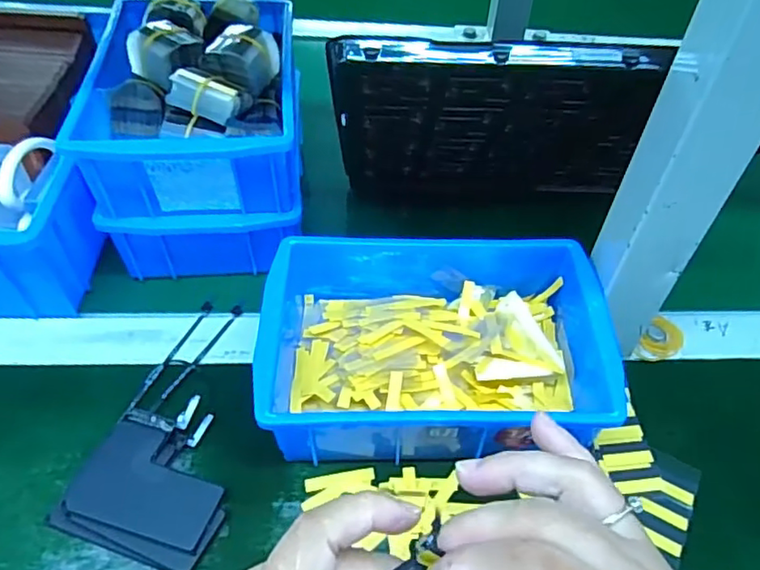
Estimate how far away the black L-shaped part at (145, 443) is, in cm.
36.0
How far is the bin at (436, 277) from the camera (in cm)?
37.6
